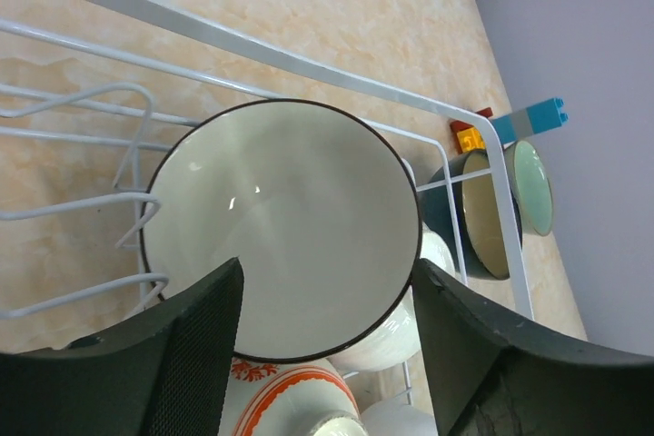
**To center the gripper on the dish rack located at <301, 65>, go left or right?**
left

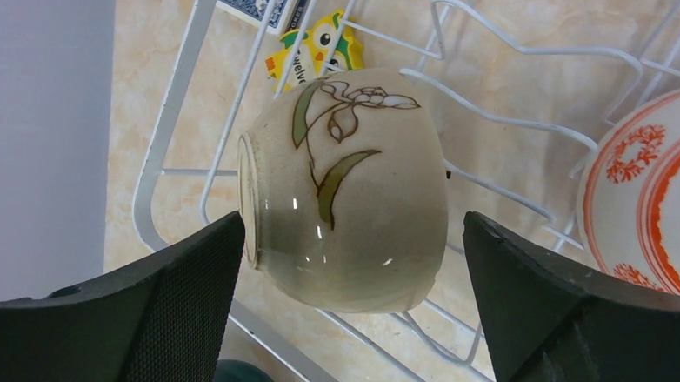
**To center the gripper on the yellow owl card located at <319, 47>, go left or right?**
left

